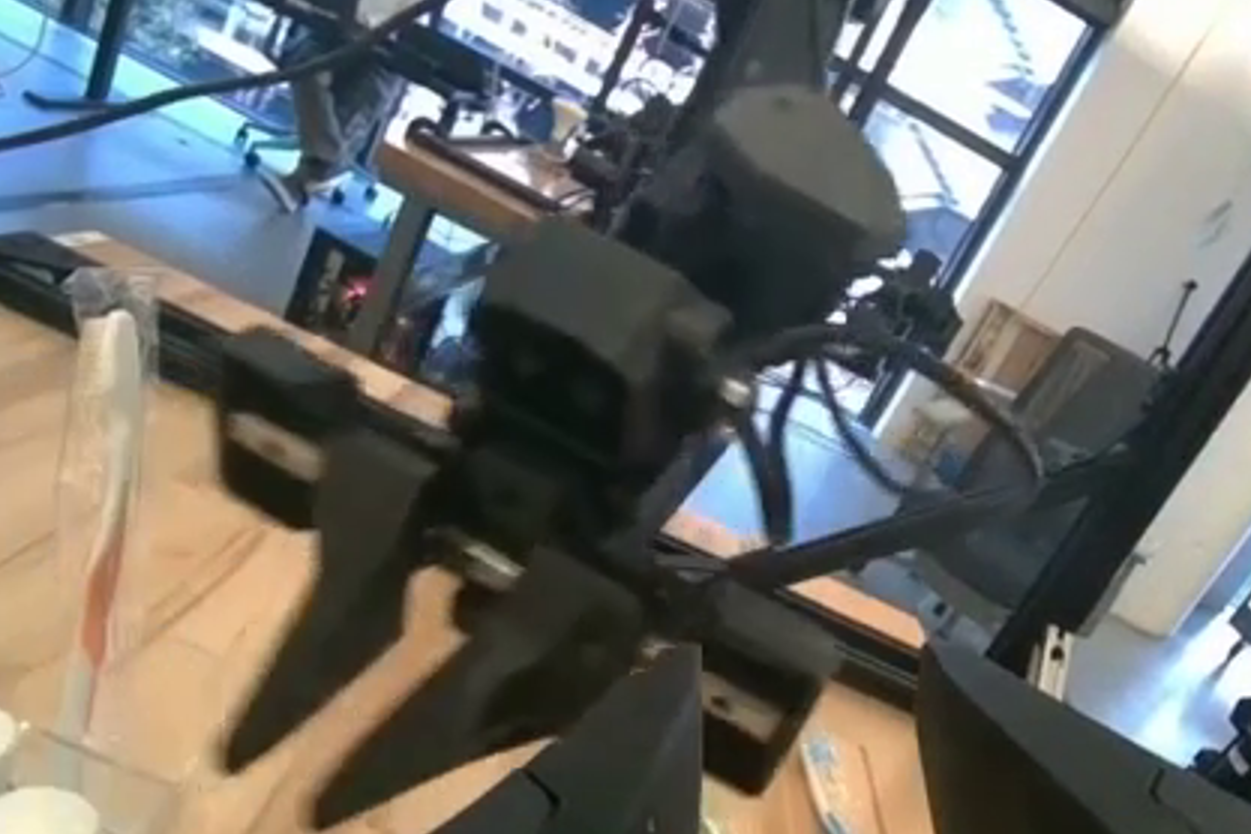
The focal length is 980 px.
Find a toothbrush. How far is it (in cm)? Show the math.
Position in the image: (109, 388)
Edge pixels: (94, 695), (113, 314)
Apparent span = sqrt((113 - 94)^2 + (695 - 314)^2) = 381 px
True span: about 11.6 cm
Depth = focal length * true span / apparent span = 980 * 11.6 / 381 = 29.8 cm
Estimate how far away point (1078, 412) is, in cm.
290.3
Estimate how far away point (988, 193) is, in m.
4.239
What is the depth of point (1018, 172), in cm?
419.4
